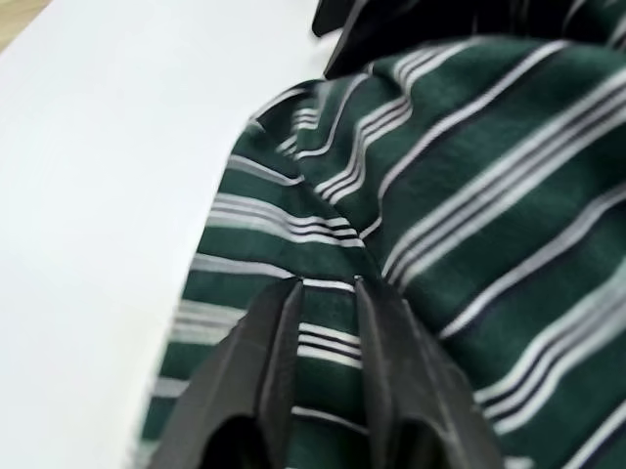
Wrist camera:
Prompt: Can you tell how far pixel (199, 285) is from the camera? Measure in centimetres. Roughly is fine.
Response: Looks like 11 cm.

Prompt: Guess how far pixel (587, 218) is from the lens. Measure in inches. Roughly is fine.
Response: It's about 3 in away.

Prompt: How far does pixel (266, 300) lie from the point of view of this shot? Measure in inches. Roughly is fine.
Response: It's about 3 in away.

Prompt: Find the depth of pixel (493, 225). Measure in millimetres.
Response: That's 81 mm.

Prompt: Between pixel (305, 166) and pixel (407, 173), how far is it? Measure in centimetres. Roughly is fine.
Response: My estimate is 5 cm.

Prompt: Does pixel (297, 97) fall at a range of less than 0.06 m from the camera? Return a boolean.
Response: false

